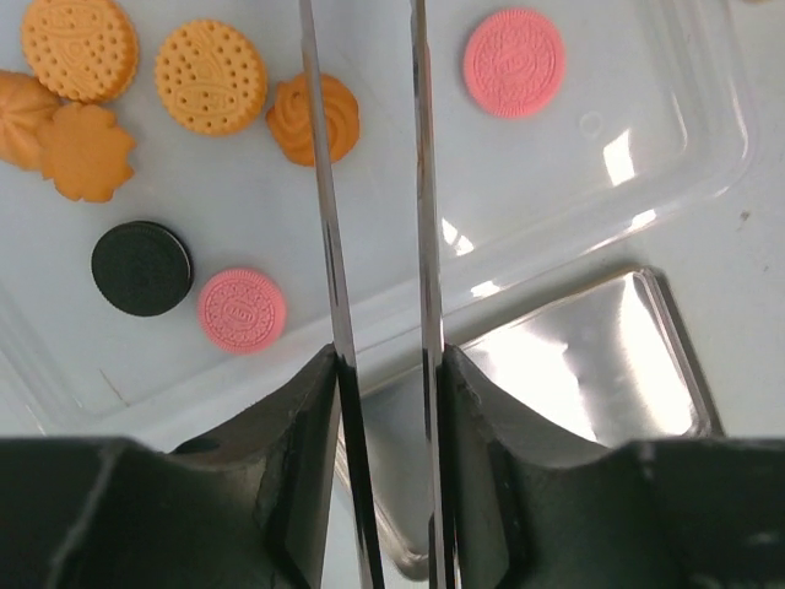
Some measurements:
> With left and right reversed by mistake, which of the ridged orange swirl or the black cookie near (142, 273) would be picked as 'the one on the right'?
The black cookie.
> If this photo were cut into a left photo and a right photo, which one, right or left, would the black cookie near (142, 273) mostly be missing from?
Right.
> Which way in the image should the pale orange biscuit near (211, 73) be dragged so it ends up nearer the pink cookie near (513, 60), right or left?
Right.
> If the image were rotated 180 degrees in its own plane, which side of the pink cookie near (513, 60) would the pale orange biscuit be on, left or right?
Right.
